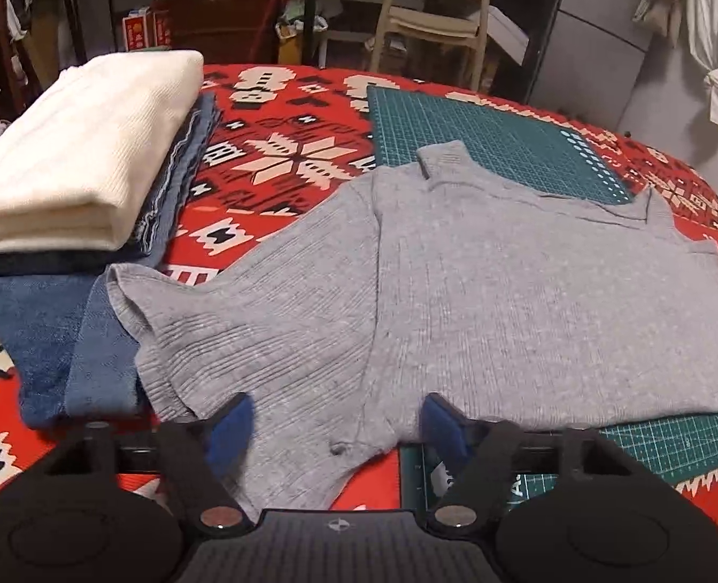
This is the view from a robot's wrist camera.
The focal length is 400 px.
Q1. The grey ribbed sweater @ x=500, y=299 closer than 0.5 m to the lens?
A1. yes

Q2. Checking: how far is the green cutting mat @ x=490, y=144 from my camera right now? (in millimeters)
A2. I'd estimate 369 mm.

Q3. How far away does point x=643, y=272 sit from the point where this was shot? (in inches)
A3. The camera is 10.1 in from point x=643, y=272.

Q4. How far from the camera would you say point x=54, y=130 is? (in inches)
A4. That's 7.0 in.

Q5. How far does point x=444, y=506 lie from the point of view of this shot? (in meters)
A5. Estimated at 0.063 m.

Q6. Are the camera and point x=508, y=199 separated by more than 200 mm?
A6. yes

